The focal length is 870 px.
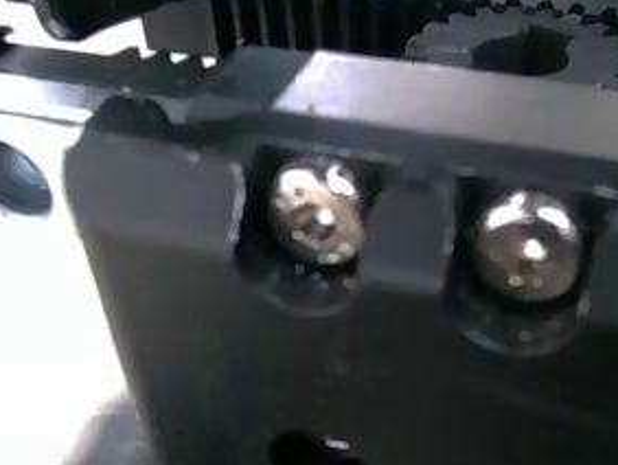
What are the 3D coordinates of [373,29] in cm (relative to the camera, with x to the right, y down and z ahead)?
(0.6, -1.8, 7.9)

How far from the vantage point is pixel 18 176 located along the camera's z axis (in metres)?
0.069

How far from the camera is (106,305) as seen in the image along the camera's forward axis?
0.054m

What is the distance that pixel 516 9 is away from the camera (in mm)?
71

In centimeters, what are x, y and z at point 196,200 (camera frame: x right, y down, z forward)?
(-0.6, -0.2, 5.0)

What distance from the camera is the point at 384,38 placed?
0.263 feet

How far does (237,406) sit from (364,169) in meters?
0.017

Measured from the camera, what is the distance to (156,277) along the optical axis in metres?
0.051

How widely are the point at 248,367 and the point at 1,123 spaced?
0.027 metres

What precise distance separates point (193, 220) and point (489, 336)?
0.70 inches

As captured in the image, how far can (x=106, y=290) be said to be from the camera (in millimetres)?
53

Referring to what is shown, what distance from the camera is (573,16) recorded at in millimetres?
71

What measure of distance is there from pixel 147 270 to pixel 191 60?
0.070ft

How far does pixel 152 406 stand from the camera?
0.056 meters

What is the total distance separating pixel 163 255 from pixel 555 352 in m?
0.023

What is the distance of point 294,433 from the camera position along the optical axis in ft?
0.176

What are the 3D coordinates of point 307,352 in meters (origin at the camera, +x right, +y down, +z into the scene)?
(0.000, 0.007, 0.050)
